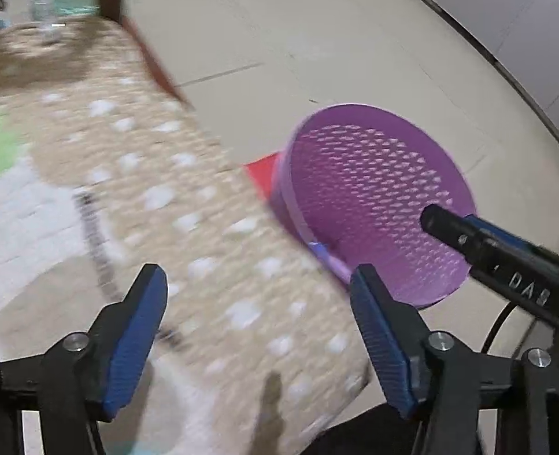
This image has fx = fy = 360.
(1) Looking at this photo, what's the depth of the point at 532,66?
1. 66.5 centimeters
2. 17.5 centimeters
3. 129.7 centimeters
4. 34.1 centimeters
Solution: 3
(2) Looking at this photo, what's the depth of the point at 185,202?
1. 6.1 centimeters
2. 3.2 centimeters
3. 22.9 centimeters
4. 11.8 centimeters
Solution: 3
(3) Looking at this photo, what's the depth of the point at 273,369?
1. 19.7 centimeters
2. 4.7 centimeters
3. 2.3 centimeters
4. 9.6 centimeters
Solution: 1
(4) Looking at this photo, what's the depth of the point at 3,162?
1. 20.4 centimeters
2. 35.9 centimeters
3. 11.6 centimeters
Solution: 1
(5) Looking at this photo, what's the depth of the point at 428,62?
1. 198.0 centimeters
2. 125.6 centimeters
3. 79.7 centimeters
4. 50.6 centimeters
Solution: 2
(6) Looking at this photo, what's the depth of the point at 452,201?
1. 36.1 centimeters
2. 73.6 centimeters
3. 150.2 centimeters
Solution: 1
